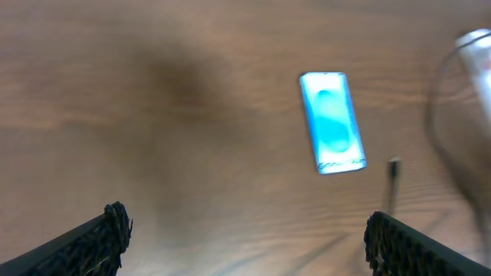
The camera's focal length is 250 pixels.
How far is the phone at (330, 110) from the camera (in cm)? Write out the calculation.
Real span ≈ 15.5 cm
Endpoints: (323, 72), (342, 171)
Span in the image = √((342 - 323)² + (171 - 72)²) = 101 px
Distance = focal length · real span / span in the image = 250 · 15.5 / 101 = 38.4 cm
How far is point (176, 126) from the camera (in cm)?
32.3
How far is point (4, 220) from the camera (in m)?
0.25
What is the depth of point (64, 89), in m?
0.30
